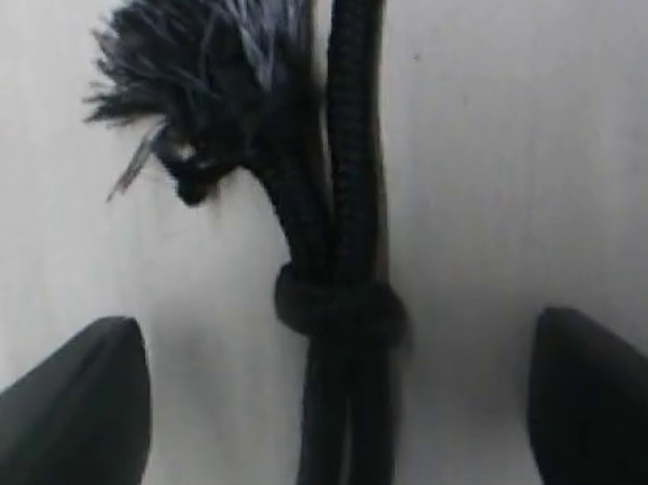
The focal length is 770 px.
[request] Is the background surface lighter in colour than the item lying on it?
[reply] Yes, the background surface is lighter in colour.
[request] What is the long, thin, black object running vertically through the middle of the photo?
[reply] It is a black cord.
[request] Give the 3D distance separating the small knot at (338, 304) and the frayed tuft at (208, 46). (Unit: cm)
[reply] It's about 4.4 cm.
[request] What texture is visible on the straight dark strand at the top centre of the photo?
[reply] It has a ridged, braided texture.
